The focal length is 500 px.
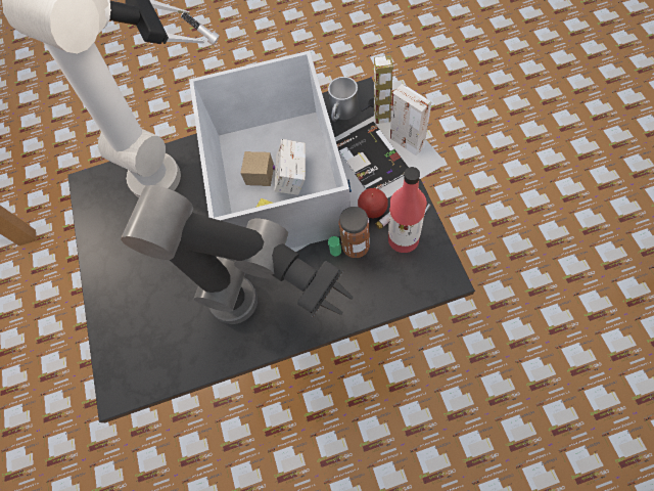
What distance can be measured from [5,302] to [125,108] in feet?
5.431

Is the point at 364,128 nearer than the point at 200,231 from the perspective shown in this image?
No

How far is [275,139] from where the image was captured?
54.39 inches

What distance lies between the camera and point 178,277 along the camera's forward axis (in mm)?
1242

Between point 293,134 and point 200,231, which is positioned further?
point 293,134

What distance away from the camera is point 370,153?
4.352 ft

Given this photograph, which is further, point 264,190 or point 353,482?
point 353,482

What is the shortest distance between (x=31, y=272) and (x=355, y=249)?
1.859 meters

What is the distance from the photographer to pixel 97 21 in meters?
0.924

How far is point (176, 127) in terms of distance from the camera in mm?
2601

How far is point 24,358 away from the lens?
216.3 centimetres

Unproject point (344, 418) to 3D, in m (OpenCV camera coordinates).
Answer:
(0.070, 0.677, 1.952)

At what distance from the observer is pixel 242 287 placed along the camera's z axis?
1.178 m

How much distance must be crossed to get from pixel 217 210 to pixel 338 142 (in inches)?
16.40

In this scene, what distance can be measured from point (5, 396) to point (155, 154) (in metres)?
1.537

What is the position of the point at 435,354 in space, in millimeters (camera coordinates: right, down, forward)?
(440, 440, 2022)

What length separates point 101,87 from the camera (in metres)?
1.019
